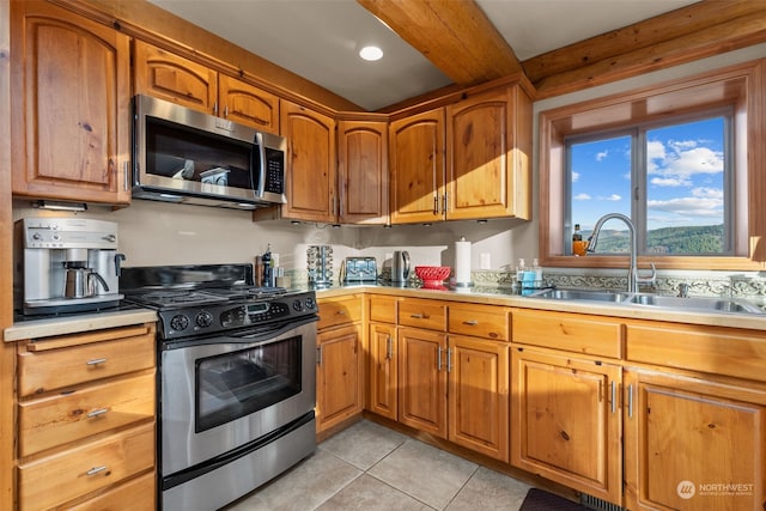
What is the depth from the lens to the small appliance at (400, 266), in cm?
287.7
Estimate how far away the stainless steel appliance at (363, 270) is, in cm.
301.8
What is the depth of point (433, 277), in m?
2.633
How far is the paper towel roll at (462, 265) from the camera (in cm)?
259.8
